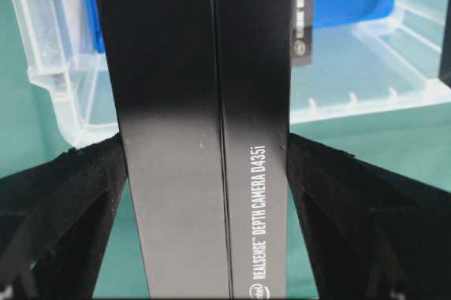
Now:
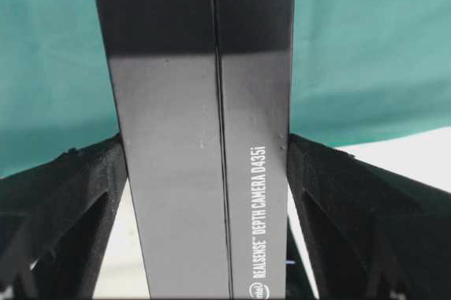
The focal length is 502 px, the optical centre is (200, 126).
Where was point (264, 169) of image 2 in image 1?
moved
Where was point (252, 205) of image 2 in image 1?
moved
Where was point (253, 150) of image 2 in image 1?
moved
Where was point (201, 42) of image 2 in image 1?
moved
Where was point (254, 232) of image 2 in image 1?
moved
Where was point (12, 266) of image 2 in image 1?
on the gripper
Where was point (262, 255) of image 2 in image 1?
moved
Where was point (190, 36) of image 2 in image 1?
moved
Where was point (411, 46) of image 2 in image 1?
hidden
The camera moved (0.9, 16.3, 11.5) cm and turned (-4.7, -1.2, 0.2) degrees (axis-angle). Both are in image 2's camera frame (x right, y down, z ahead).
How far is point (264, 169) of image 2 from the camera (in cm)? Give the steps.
In image 1: it moved, so can't triangulate
Depth ≈ 15.9 cm
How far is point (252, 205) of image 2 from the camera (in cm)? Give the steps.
In image 1: it moved, so can't triangulate
Depth ≈ 16.6 cm
